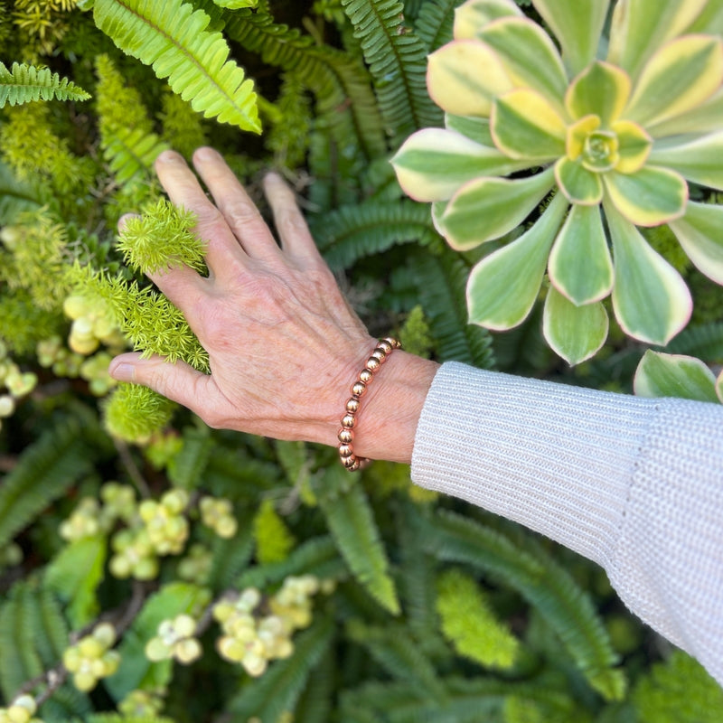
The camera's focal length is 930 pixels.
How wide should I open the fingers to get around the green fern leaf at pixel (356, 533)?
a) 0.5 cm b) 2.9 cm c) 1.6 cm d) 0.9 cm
b

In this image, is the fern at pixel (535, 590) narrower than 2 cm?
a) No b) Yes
a

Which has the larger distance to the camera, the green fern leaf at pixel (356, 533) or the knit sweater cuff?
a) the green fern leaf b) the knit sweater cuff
a

